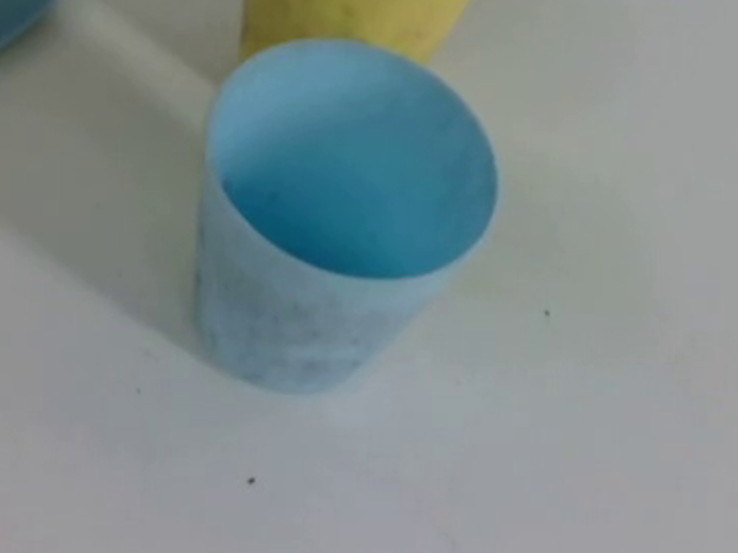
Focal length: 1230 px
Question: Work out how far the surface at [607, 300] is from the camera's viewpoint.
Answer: 0.411 metres, roughly.

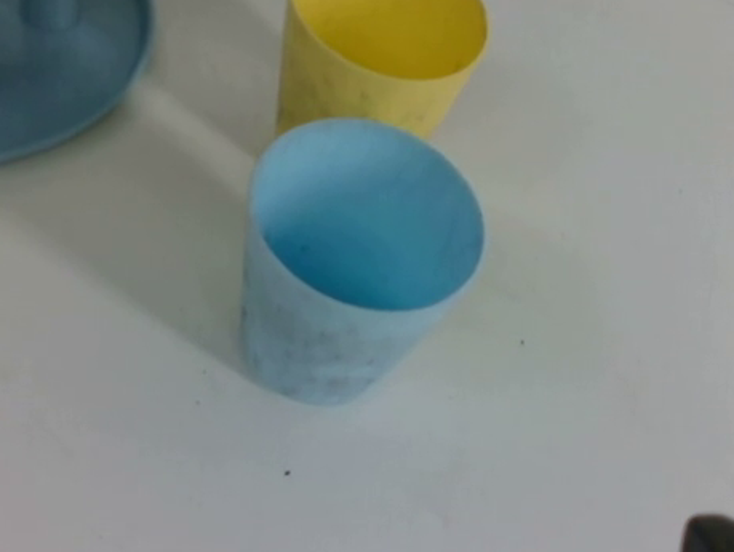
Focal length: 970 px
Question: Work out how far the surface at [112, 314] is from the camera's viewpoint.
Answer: 0.357 metres, roughly.

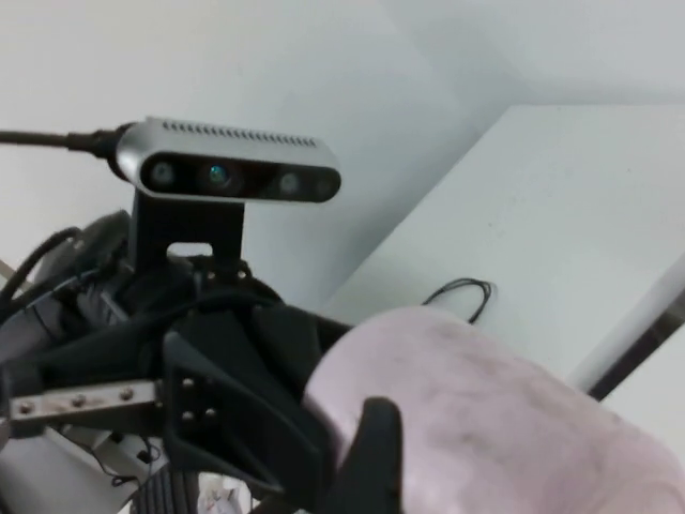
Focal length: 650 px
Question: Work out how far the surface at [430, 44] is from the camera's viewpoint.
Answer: 1.138 metres, roughly.

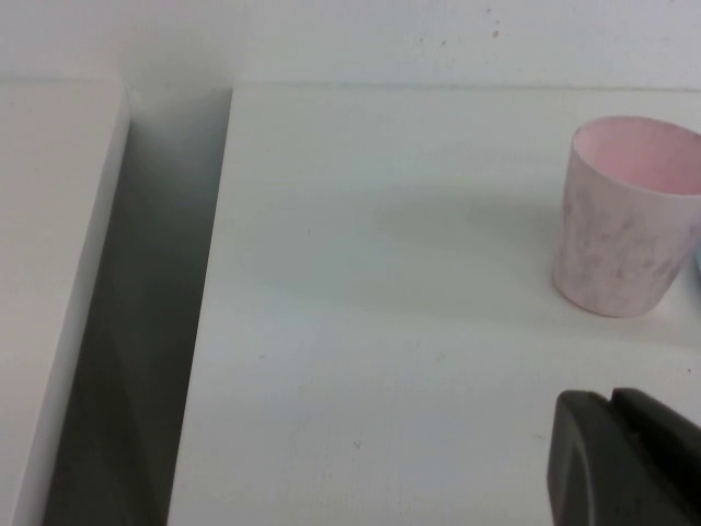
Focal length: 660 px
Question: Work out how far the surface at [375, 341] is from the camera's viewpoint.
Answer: 0.352 metres, roughly.

